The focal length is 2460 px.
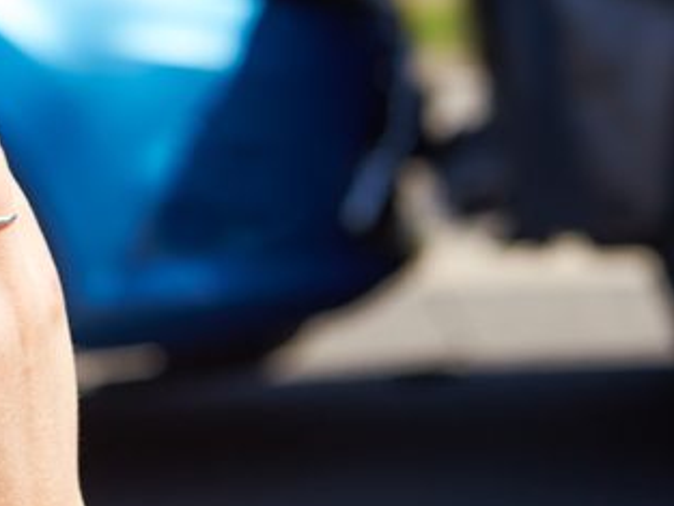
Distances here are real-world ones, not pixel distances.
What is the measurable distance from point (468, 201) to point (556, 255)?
10.6 ft

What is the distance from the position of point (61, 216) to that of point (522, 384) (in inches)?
67.2

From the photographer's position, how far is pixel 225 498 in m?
4.11

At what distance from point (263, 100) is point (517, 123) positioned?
0.41 m

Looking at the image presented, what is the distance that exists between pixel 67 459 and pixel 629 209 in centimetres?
287

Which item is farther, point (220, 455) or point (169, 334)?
point (220, 455)

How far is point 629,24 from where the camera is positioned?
3838mm

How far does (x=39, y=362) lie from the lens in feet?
3.40

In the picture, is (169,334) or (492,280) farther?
(492,280)

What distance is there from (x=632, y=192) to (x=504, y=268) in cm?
326

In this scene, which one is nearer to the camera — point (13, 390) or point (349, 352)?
point (13, 390)

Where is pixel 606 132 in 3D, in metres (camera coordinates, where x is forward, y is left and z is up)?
(3.85, -0.42, 0.19)

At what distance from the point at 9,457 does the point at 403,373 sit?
3.94 m

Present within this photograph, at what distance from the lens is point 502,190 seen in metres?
3.98

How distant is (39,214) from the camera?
3592mm

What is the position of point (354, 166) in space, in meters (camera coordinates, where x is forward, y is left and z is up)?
(4.02, -0.03, 0.14)

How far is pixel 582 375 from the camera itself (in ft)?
17.0

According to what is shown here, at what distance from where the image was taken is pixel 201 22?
12.4 ft

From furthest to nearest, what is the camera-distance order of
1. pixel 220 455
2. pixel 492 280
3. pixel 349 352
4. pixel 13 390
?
pixel 492 280, pixel 349 352, pixel 220 455, pixel 13 390

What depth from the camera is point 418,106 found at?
4.26 meters

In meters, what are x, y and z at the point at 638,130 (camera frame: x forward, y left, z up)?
(3.84, -0.47, 0.19)

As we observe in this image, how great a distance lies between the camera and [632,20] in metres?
3.84

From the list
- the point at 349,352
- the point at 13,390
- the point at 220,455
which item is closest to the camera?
the point at 13,390
